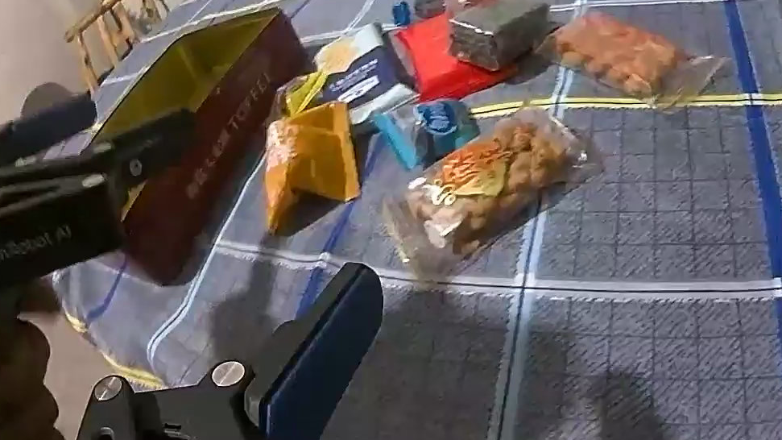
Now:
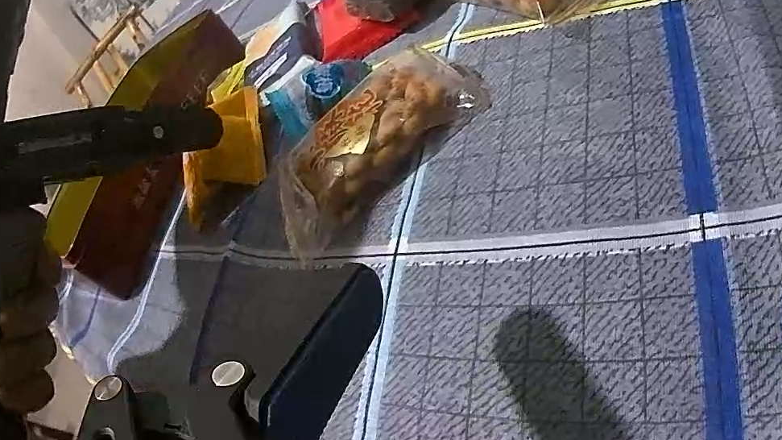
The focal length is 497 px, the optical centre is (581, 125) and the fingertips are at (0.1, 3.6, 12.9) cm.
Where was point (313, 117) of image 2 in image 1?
[427, 151]
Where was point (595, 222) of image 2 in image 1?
[703, 277]
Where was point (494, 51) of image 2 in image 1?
[602, 121]
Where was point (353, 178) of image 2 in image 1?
[479, 216]
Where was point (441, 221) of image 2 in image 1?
[567, 263]
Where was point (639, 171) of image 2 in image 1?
[736, 241]
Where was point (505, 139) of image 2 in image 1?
[621, 202]
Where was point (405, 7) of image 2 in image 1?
[508, 60]
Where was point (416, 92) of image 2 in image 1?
[544, 149]
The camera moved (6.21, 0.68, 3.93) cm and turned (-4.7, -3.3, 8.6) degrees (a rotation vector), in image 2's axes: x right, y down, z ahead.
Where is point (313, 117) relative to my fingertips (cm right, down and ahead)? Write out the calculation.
Same point in image 1: (427, 151)
Lens distortion: too large to triangulate
Depth by eye ≈ 21.4 cm
Right of the camera ≈ -12.9 cm
Down from the camera ≈ -0.4 cm
From the fingertips = (right, down, depth) - fingertips = (-12.9, -0.4, 21.4) - (0.1, 3.6, 12.9) = (-13.0, -4.0, 8.5) cm
Between the fingers? no
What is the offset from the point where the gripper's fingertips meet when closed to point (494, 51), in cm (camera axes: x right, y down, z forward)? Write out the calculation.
Same point in image 1: (602, 121)
Lens distortion: small
With the camera's turn undone = (602, 121) rotated by (4.7, 3.3, -8.6) degrees = (627, 75)
Disparity in x = 627 - 494 = 133 px
Pixels from centre = 627 - 581 = 46 px
Depth = (focal length · move right - pixels from centre · move ahead) / disparity = (497 · 6.21 - 46 · 3.93) / 133 = (3086.37 - 180.78) / 133 = 2905.59 / 133 = 21.8 cm
Right of the camera = (x - centre x) · depth / focal length = (494 - 581) · 21.8 / 497 = -3.8 cm
Down from the camera = (y - centre y) · depth / focal length = (51 - 125) · 21.8 / 497 = -3.2 cm
From the fingertips = (right, down, depth) - fingertips = (-3.8, -3.2, 21.8) - (0.1, 3.6, 12.9) = (-3.9, -6.8, 8.9) cm
Between the fingers? no
